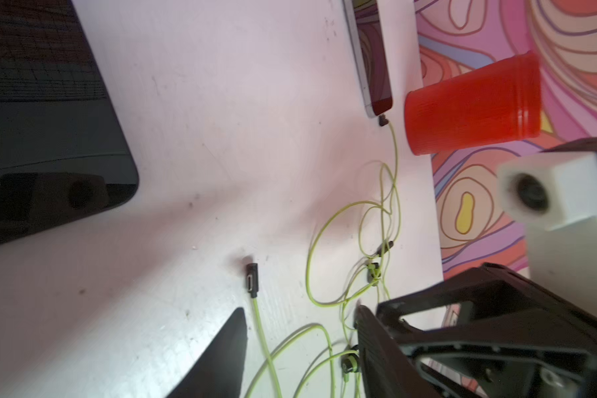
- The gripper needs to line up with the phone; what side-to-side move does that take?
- Right by 71 millimetres
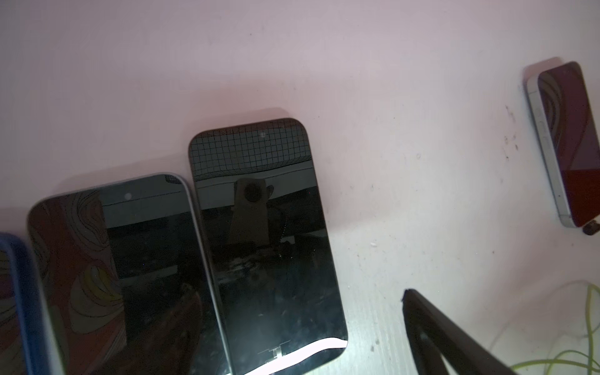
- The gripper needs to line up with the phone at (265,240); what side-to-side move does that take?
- Left by 22 millimetres
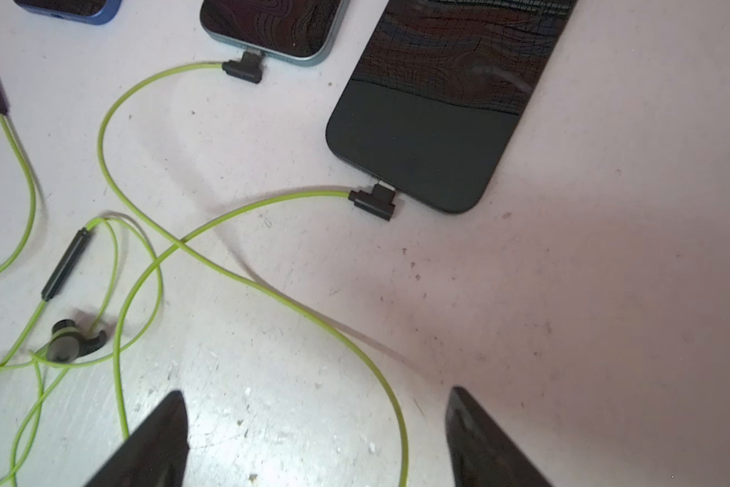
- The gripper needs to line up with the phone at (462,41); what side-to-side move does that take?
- Right by 61 millimetres
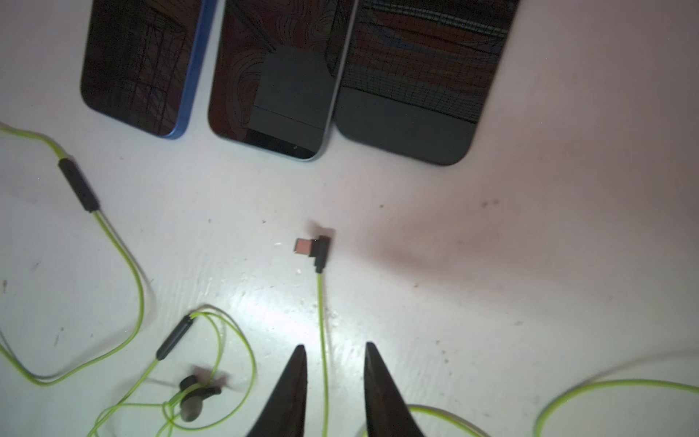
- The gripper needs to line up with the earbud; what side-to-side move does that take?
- Left by 90 millimetres
